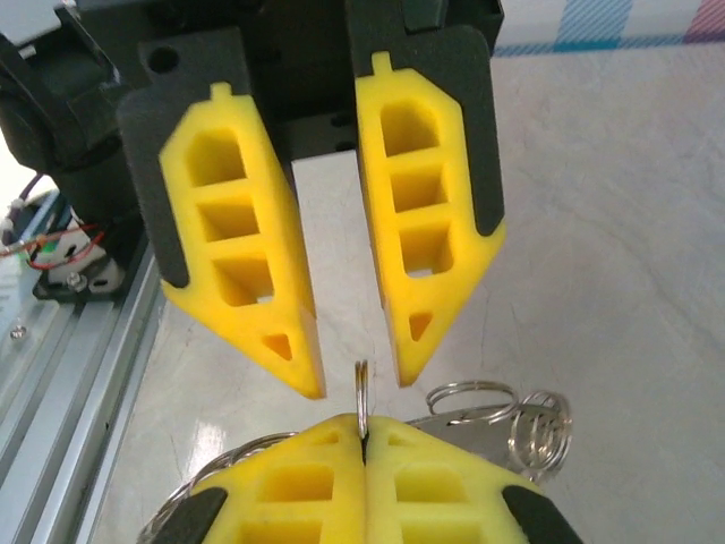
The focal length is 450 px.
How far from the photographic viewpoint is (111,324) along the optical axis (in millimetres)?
317

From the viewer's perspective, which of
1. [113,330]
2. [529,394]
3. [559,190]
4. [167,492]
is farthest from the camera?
[559,190]

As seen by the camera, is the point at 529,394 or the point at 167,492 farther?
the point at 529,394

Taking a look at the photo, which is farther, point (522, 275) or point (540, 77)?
point (540, 77)

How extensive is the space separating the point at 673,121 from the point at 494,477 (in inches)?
19.98

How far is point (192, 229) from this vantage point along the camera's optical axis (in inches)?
3.36

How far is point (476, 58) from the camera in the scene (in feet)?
0.279

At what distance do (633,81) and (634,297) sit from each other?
0.322 metres

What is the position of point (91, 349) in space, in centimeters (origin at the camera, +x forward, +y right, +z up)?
(30.3, -18.3, -5.2)

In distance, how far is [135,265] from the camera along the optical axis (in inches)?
13.59

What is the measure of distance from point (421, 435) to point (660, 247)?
336 mm

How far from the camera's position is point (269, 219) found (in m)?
0.086

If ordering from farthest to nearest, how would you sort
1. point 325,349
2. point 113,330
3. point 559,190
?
point 559,190
point 113,330
point 325,349

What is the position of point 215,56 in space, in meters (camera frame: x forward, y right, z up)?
(0.087, -0.028, 0.043)

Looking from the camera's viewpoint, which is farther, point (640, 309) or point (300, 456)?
point (640, 309)

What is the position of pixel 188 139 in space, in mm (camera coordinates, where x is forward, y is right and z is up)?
(84, -32, 25)

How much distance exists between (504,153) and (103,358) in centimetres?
37.5

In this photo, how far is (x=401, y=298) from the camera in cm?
8.7

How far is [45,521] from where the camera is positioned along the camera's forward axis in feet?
0.770

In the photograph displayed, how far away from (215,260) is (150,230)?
0.014 m

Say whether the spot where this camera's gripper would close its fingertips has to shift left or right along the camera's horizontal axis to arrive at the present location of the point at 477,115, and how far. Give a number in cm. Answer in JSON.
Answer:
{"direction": "right", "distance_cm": 2.2}

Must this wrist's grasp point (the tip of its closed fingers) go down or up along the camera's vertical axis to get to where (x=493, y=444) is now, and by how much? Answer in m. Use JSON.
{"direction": "down", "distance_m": 0.060}

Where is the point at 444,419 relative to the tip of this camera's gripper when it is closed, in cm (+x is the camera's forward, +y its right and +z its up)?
(16.4, 4.9, -5.0)

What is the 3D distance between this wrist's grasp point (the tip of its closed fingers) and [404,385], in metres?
0.014

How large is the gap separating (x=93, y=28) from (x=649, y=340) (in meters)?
0.322

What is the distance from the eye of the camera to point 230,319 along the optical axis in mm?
88

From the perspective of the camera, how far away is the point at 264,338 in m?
0.089
